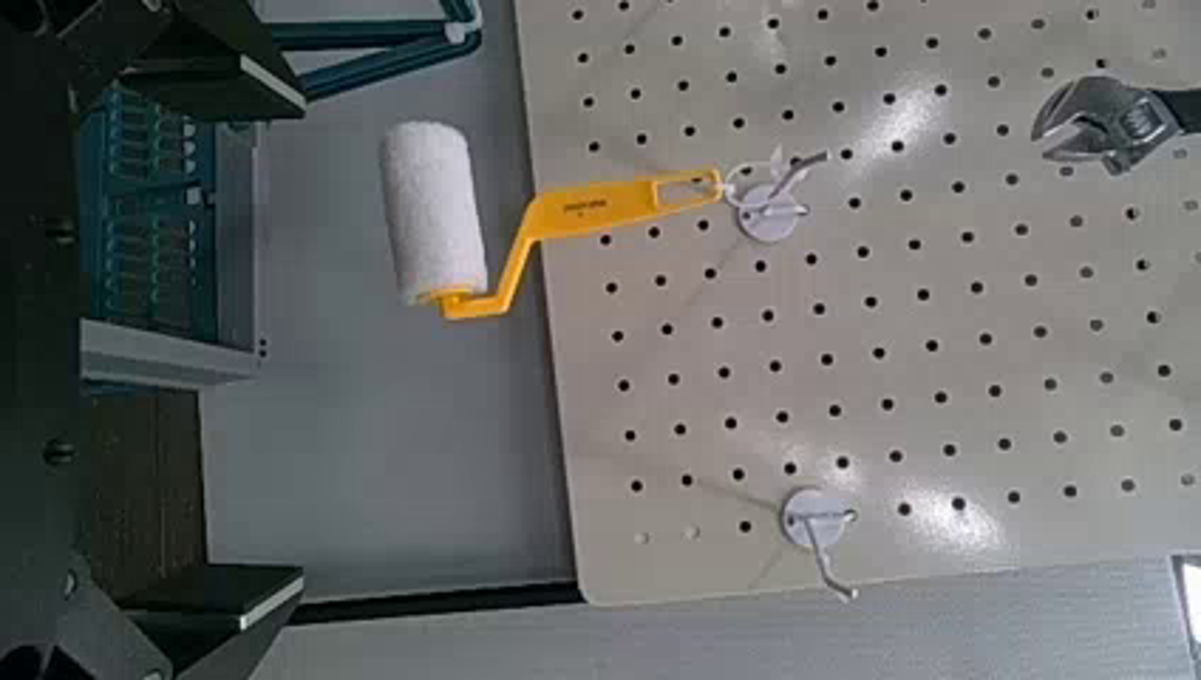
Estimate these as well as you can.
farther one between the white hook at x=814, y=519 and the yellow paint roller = The white hook
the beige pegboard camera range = 336 millimetres
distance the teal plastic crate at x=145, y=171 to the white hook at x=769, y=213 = 317 millimetres
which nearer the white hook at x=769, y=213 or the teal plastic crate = The teal plastic crate
